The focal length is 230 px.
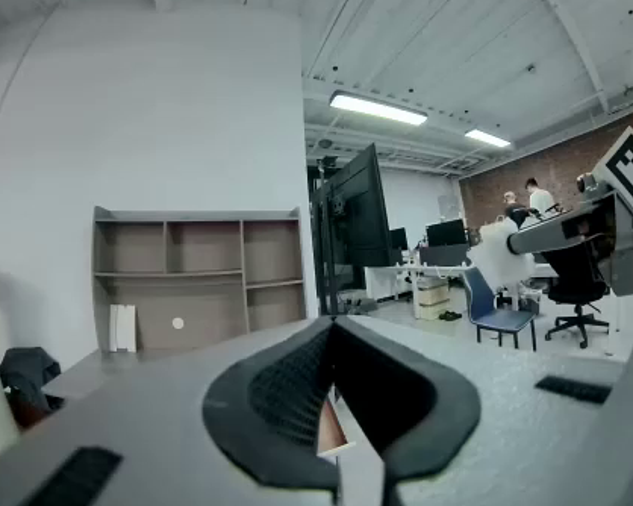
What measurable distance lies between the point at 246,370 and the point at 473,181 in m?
6.189

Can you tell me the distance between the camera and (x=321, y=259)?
180.3 cm

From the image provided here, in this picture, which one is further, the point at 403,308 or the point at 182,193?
the point at 403,308

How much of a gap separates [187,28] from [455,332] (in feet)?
12.314

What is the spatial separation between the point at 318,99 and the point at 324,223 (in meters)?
1.479

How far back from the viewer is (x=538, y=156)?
3.270 meters

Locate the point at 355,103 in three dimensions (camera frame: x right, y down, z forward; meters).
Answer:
(0.362, -1.397, 1.831)

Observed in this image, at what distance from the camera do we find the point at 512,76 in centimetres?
172.4

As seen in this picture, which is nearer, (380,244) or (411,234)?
(380,244)

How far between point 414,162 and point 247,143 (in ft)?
13.319

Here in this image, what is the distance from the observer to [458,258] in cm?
239.8

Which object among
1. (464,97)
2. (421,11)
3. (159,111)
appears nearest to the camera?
(159,111)

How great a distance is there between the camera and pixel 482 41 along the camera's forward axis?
4.314 feet

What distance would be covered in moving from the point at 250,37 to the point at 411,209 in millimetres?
4057

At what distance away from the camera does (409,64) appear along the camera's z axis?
1781mm

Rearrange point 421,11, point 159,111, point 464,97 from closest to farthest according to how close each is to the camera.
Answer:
point 159,111 → point 421,11 → point 464,97

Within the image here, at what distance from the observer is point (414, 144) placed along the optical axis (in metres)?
3.475

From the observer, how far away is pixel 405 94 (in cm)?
232.8

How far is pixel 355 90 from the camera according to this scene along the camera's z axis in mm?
2239

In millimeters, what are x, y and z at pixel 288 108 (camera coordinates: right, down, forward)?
(-170, -818, 1129)

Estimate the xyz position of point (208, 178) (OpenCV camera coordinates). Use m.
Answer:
(-0.518, -0.338, 0.987)

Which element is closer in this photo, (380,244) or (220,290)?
(220,290)

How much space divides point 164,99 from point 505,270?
4.755ft
